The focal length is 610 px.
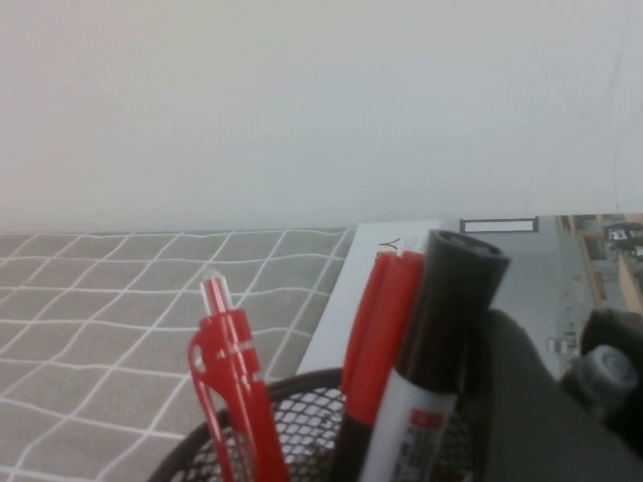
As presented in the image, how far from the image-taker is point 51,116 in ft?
1.59

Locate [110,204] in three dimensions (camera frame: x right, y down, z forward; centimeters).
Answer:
(-17.1, -3.7, 51.2)

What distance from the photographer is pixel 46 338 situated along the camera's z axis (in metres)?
0.39

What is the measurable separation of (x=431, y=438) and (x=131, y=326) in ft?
0.93

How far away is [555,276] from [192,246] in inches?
10.30

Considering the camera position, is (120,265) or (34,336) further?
(120,265)

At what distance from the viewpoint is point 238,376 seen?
5.83 inches

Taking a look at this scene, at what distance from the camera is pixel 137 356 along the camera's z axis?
35.1 centimetres

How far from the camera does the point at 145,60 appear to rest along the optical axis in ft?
1.43

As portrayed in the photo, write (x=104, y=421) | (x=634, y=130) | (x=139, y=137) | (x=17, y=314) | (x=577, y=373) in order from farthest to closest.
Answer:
1. (x=139, y=137)
2. (x=17, y=314)
3. (x=634, y=130)
4. (x=104, y=421)
5. (x=577, y=373)

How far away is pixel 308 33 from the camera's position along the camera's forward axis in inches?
15.32

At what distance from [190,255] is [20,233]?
204 mm

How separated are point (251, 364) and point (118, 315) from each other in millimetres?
268

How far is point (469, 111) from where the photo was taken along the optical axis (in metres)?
0.38

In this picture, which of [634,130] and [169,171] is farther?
[169,171]

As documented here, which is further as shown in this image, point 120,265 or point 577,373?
point 120,265

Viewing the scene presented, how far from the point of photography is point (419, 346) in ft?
0.42

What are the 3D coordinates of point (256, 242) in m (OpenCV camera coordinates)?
(-0.041, -0.004, 0.442)

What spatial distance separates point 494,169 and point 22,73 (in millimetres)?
360

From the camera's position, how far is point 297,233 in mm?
440

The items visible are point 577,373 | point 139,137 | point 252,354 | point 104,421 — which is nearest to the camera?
point 577,373

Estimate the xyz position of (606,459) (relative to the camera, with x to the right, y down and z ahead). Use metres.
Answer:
(0.033, 0.024, 0.069)

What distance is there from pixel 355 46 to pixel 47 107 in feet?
0.84
